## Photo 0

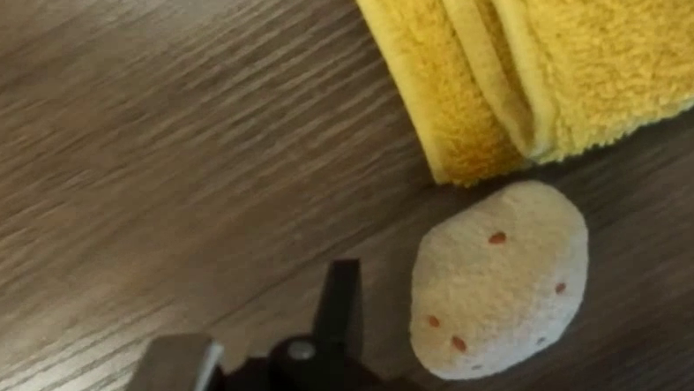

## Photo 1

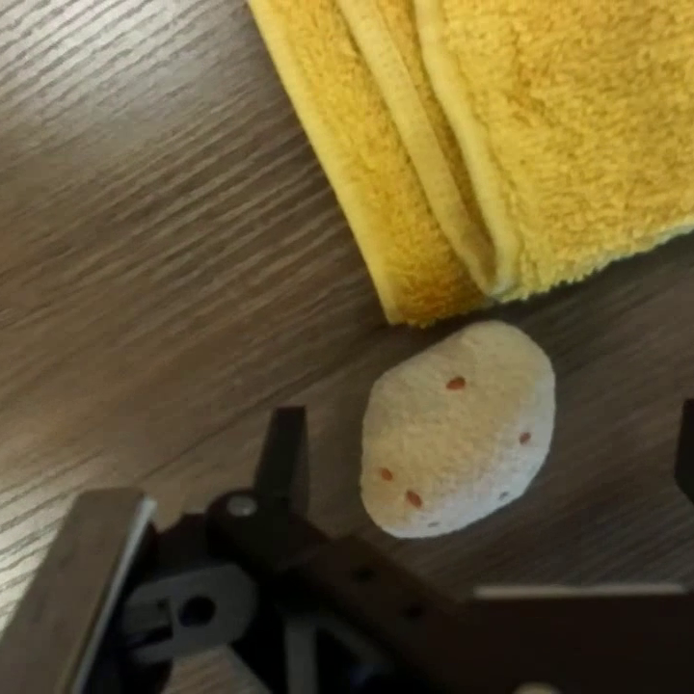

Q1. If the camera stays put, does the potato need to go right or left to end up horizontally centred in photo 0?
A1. left

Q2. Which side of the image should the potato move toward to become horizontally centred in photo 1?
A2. left

